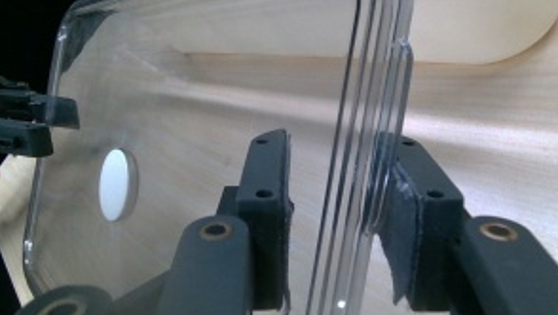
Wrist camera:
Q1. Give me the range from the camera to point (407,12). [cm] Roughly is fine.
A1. 9 centimetres.

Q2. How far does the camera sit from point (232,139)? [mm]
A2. 242 millimetres.

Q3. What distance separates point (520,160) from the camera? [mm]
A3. 136 millimetres.

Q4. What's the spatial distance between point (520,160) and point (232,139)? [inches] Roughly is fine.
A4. 6 inches.

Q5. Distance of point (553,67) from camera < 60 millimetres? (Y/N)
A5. N.

